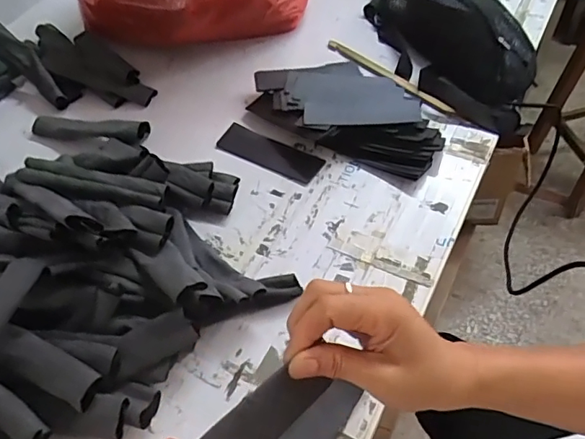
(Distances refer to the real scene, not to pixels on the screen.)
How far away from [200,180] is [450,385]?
1.237 feet

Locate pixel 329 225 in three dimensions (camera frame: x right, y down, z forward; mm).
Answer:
(45, 7, 611)

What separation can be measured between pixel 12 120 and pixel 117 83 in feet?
0.547

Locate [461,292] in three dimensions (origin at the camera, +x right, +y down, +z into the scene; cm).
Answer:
(46.1, 19.8, 136.7)

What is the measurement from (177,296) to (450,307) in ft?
3.317

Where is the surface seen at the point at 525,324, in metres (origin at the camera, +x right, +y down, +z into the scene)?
(0.617, 0.278, 1.319)

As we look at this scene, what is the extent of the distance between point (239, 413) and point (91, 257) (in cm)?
30.2

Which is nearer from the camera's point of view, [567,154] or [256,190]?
[256,190]

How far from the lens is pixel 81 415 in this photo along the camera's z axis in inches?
18.69

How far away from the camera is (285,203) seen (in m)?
0.635

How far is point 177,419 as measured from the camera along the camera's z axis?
49.2cm

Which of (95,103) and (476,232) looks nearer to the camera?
(95,103)

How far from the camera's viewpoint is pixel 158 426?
0.492 metres

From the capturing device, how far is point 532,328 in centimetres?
131.3

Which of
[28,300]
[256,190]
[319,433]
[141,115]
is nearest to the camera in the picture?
[319,433]

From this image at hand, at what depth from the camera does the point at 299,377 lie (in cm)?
32.5

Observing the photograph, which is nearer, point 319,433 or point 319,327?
point 319,327

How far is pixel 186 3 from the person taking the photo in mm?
702

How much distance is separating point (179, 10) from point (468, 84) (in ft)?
1.369

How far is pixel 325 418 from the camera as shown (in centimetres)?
47.6

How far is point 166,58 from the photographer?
821 mm

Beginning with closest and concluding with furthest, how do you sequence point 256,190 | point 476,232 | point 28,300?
point 28,300, point 256,190, point 476,232

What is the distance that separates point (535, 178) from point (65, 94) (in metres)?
1.431
